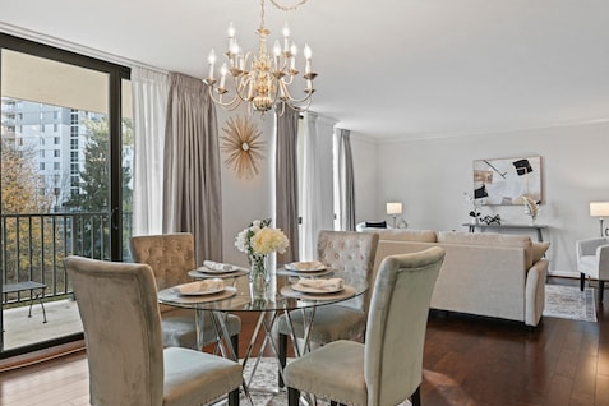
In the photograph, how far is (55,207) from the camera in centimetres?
352

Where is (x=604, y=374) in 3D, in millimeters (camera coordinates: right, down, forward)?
(2047, 1172, 2932)

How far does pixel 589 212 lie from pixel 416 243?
3.74 meters

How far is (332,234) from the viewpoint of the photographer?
319 centimetres

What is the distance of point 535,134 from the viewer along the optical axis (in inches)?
271

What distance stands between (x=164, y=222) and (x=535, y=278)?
11.2 ft

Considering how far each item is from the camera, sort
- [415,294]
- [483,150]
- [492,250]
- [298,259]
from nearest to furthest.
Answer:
1. [415,294]
2. [492,250]
3. [298,259]
4. [483,150]

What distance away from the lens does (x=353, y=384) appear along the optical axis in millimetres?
1776

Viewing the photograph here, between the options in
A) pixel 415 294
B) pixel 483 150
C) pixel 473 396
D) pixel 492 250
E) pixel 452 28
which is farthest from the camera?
pixel 483 150

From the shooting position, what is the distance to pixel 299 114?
5700mm

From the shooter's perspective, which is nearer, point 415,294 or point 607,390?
point 415,294

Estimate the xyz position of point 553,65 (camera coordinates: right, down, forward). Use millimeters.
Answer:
(2287, -1261, 3968)

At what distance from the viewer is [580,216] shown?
6513 millimetres

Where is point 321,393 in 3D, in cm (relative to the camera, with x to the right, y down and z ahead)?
(7, 83, 187)

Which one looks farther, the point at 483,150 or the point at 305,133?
the point at 483,150

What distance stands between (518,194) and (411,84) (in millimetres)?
3479

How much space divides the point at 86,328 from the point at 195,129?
9.12 ft

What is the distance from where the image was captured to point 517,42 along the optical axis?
340 cm

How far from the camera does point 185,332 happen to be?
2.48 m

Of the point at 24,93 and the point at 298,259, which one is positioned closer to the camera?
the point at 24,93

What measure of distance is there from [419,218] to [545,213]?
209cm

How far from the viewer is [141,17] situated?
114 inches

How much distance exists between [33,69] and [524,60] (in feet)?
13.5
